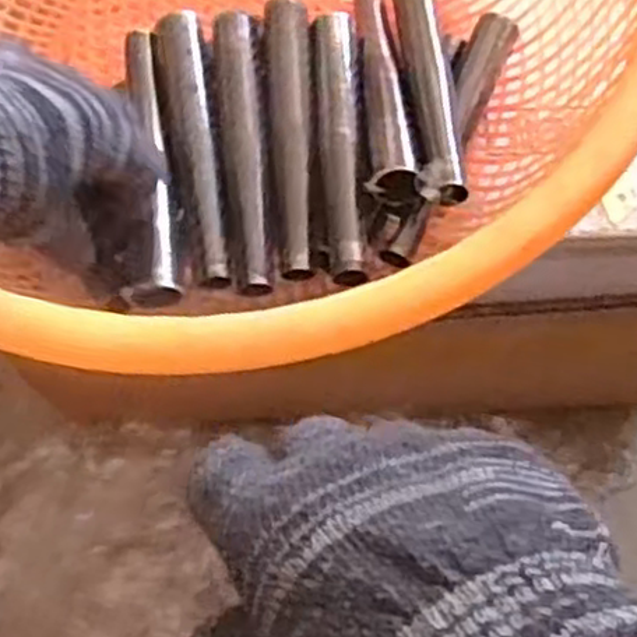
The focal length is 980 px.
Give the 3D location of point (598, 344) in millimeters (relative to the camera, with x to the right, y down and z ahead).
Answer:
(181, 15, 635)

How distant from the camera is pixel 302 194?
1.499ft

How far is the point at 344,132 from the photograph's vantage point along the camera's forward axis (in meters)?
0.461

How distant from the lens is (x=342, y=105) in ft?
1.535

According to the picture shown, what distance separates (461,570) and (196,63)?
0.333 metres

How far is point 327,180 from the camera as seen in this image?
17.86 inches

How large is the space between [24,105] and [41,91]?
0.012 metres

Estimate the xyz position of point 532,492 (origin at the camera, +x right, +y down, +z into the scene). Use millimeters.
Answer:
(51, 40, 237)

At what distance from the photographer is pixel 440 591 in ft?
0.680

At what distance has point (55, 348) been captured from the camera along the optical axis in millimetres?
353

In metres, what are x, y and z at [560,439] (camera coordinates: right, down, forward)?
(0.178, 0.086, 0.729)

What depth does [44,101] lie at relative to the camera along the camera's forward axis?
0.359m

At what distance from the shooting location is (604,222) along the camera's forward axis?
48.7cm

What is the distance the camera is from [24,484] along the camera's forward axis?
2.356 feet
